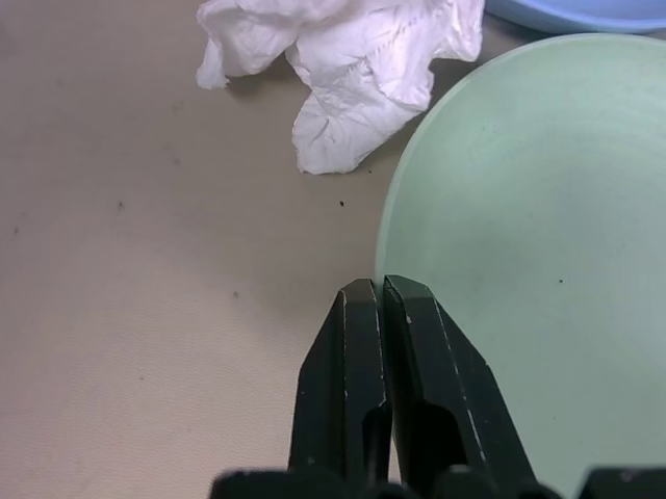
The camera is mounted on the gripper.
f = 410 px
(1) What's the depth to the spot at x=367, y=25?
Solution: 11.3 centimetres
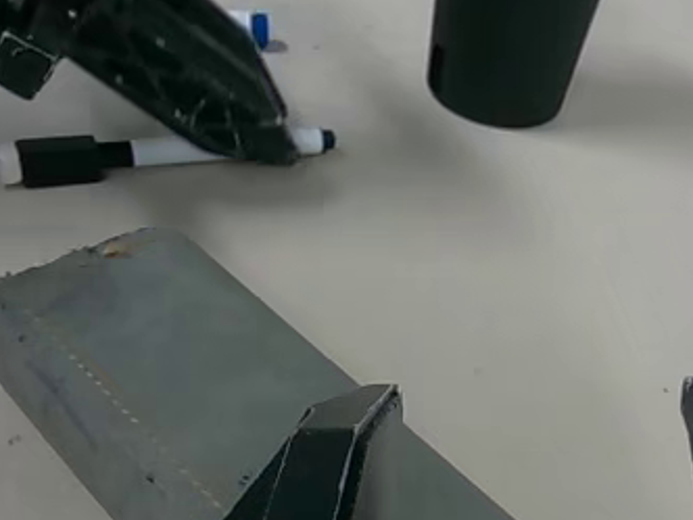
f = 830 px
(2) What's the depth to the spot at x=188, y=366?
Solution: 19.5 centimetres
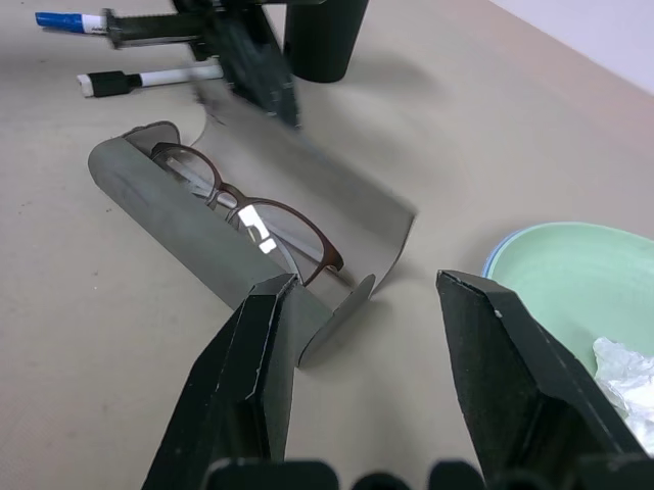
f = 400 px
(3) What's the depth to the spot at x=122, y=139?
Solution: 21.5 centimetres
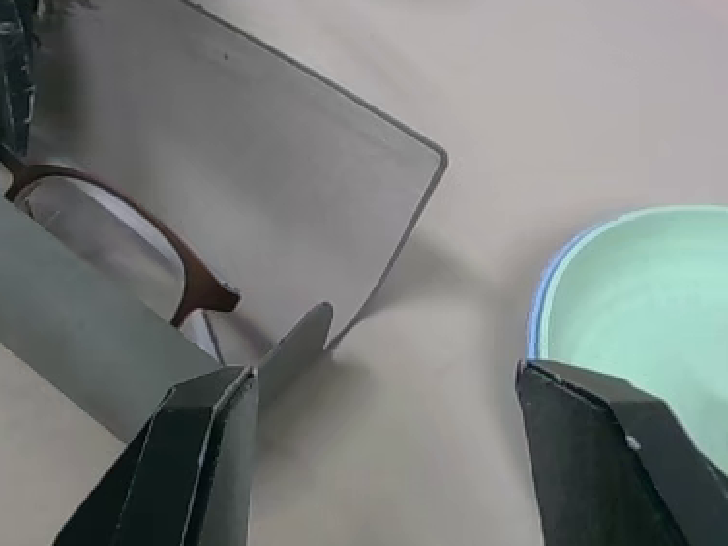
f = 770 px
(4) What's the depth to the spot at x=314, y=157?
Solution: 18.4 centimetres
